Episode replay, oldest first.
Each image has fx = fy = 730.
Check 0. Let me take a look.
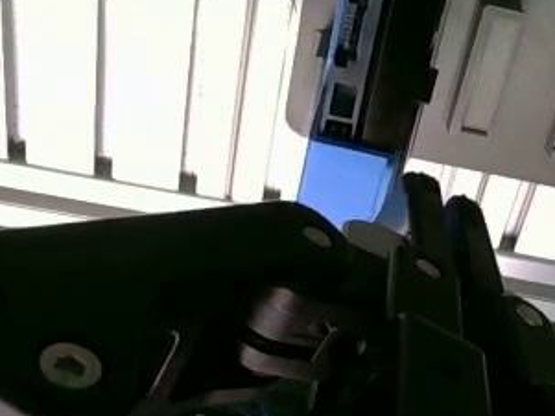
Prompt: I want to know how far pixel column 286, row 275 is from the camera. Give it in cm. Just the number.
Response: 10.8

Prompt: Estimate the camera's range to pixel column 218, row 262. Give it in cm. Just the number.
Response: 10.1

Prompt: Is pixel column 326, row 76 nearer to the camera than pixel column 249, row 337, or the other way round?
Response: pixel column 249, row 337

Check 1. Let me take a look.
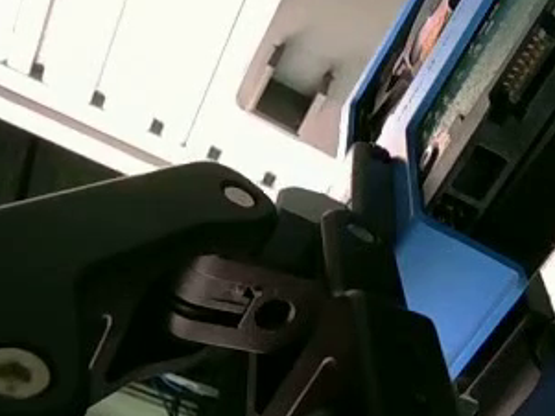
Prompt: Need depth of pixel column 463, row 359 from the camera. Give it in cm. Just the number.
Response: 13.7

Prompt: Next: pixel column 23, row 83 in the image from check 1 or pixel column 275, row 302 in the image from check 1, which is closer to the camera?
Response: pixel column 275, row 302 in the image from check 1

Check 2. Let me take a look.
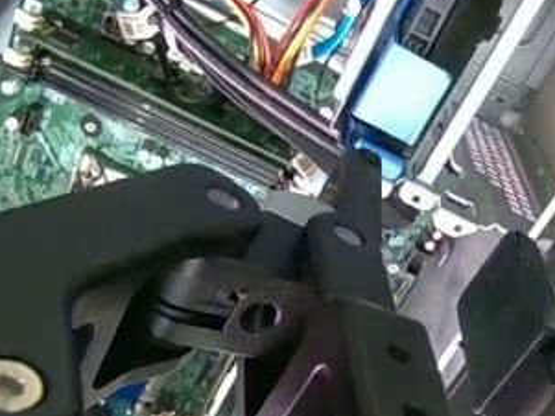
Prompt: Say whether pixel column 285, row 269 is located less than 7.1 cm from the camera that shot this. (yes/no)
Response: No

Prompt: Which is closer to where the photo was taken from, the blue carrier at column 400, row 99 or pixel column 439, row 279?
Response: blue carrier at column 400, row 99

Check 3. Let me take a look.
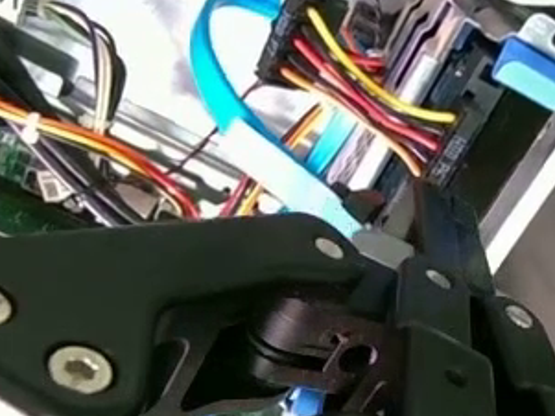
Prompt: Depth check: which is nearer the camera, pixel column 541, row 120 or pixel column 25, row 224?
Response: pixel column 541, row 120

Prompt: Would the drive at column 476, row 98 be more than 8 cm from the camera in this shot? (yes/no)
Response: Yes

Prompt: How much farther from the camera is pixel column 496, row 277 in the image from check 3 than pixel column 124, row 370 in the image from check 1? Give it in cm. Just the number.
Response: 23.2

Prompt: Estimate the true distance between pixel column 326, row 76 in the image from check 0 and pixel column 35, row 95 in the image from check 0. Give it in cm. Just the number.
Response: 21.4

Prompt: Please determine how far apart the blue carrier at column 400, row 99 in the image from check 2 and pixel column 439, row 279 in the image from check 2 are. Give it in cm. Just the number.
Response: 17.2

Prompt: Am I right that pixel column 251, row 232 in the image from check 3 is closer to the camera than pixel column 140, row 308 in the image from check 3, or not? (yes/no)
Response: No

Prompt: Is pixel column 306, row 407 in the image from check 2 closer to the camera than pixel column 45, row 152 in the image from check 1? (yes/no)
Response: Yes

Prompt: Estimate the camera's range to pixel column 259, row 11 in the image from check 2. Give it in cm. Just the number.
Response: 38.1

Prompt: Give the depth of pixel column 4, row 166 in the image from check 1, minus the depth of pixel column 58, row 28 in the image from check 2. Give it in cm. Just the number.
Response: 109.6

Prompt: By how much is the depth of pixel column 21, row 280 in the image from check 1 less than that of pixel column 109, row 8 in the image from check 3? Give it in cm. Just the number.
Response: 24.2

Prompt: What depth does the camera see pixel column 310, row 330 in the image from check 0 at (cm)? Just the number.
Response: 11.1

